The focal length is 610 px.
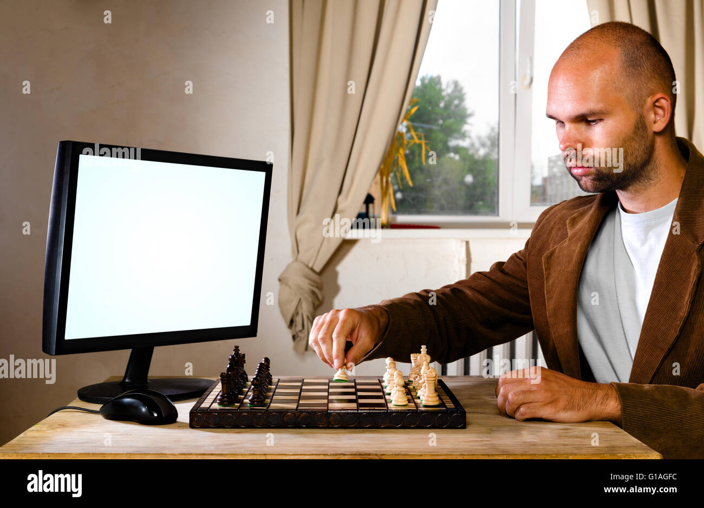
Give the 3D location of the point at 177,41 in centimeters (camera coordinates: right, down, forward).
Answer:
(-73, -89, 259)

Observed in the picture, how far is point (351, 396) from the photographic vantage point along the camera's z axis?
3.91 feet

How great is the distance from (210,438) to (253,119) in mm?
1843

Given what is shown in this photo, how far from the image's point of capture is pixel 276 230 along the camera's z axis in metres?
2.64

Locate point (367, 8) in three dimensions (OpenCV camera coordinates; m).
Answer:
(0.06, -1.03, 2.58)

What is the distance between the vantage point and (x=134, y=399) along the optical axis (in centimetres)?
110

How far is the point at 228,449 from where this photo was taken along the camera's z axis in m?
0.94

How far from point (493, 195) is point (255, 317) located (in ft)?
5.52

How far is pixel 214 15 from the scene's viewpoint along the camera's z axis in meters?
2.60

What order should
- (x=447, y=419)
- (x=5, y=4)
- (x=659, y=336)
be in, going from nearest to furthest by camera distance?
(x=447, y=419) → (x=659, y=336) → (x=5, y=4)

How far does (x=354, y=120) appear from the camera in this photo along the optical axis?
2600 mm

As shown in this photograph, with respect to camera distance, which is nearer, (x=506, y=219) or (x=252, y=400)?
(x=252, y=400)

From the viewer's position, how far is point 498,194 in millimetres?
2875

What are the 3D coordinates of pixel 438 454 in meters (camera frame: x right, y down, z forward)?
(0.13, 0.30, 0.93)

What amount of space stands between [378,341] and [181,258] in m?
0.49

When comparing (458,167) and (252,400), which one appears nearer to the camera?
(252,400)

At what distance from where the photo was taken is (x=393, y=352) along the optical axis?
4.74 feet

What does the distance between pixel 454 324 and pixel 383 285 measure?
110cm

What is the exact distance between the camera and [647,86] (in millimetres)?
1439

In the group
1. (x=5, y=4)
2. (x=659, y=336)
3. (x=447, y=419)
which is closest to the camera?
(x=447, y=419)

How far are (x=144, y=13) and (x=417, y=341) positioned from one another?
1926 millimetres

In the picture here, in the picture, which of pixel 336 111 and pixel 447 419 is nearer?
pixel 447 419

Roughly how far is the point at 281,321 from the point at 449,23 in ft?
5.12
